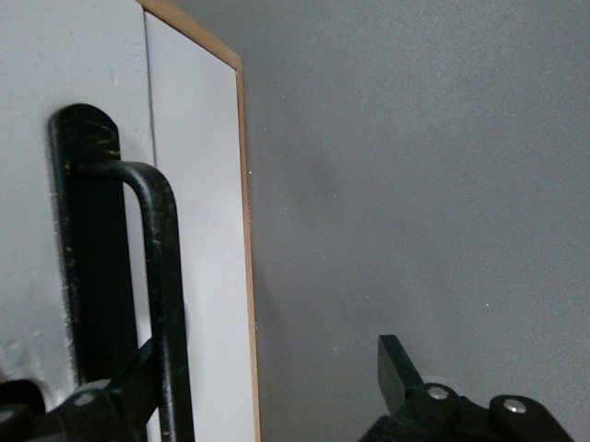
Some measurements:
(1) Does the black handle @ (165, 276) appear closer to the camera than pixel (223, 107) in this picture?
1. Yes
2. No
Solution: 1. Yes
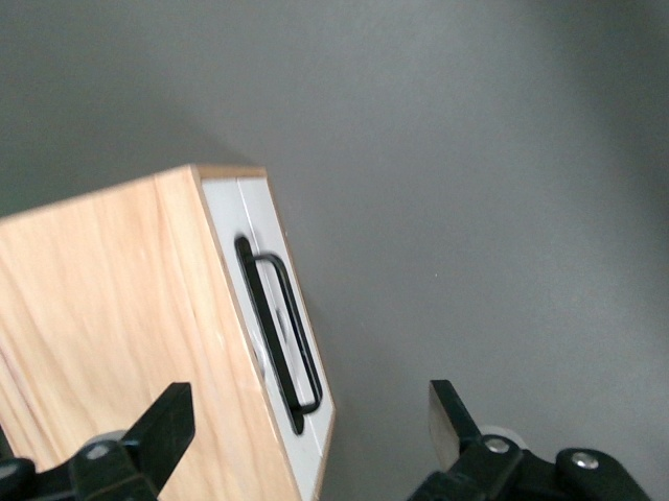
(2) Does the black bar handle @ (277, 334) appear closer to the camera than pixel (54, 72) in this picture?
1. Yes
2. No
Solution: 1. Yes
